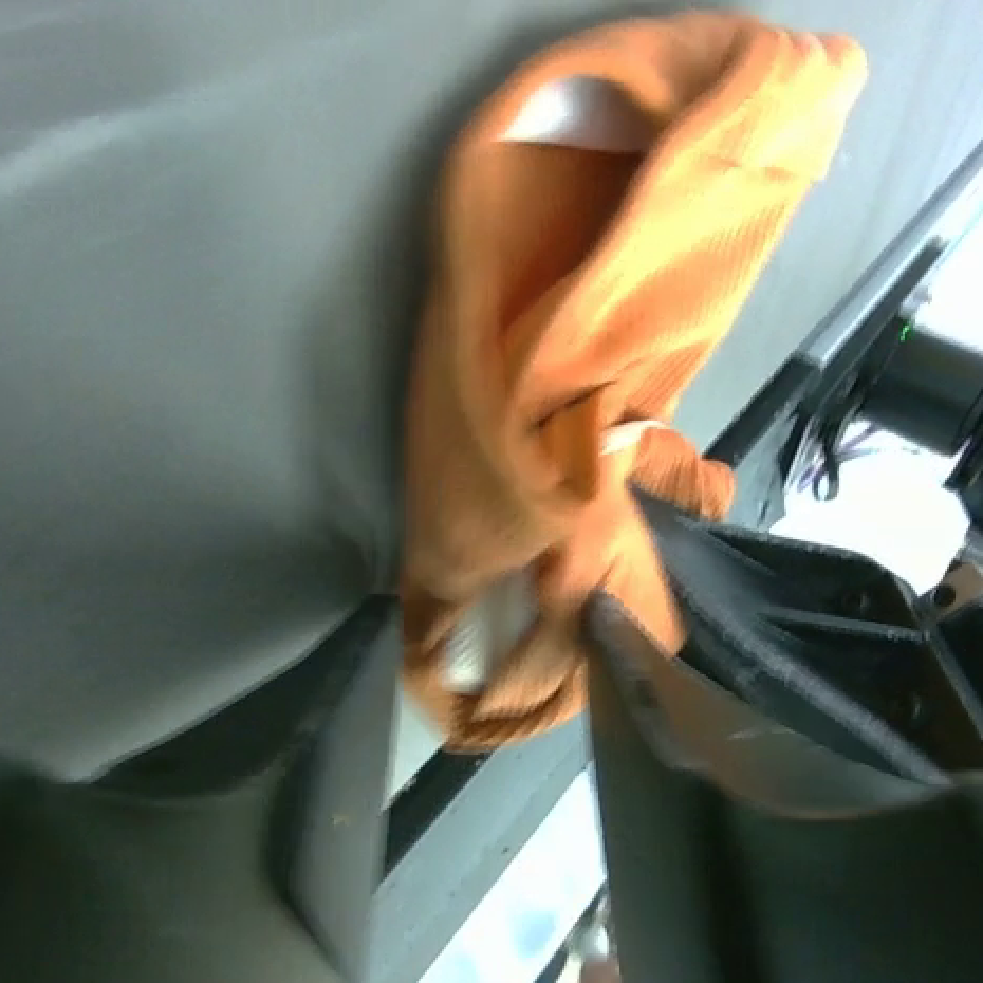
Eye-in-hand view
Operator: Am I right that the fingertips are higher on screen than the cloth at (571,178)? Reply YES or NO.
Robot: NO.
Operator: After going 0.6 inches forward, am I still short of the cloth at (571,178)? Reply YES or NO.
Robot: YES.
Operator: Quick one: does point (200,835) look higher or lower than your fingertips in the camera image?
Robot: Lower.
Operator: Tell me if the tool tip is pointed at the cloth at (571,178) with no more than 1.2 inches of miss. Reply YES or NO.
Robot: NO.
